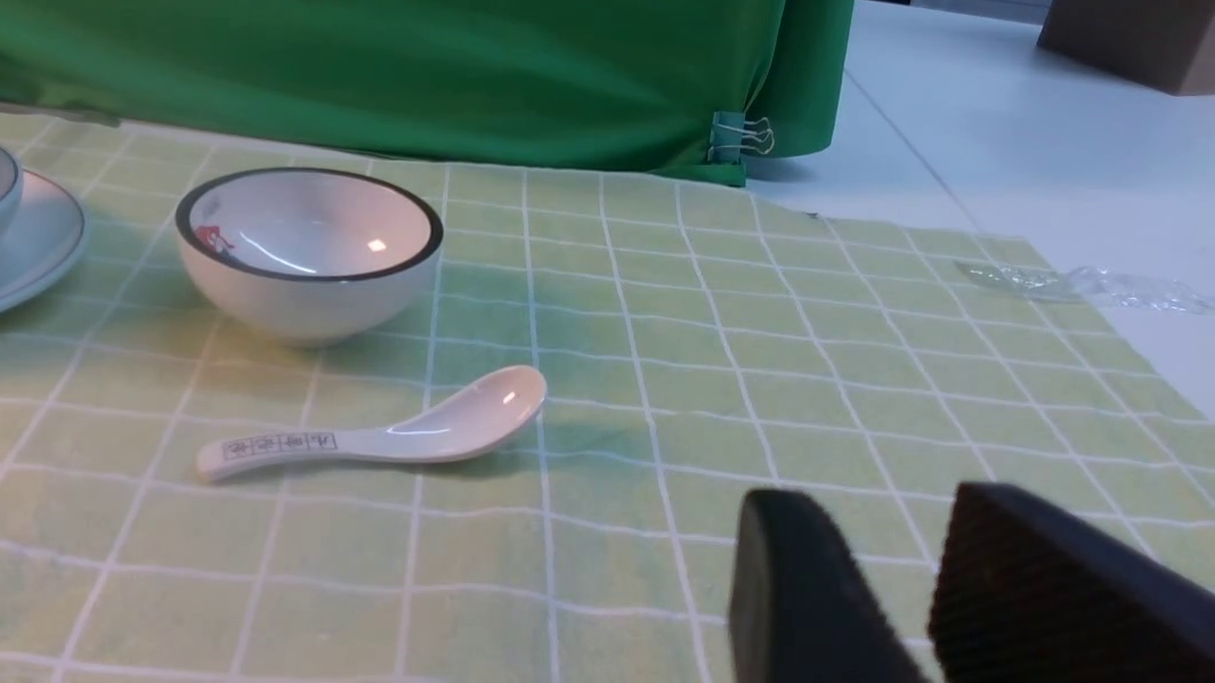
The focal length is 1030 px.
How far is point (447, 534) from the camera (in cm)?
33.5
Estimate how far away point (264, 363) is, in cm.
40.6
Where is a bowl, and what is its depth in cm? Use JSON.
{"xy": [309, 242], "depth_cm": 45.4}
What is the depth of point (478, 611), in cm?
30.8
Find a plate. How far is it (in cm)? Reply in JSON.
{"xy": [35, 251], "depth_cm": 44.7}
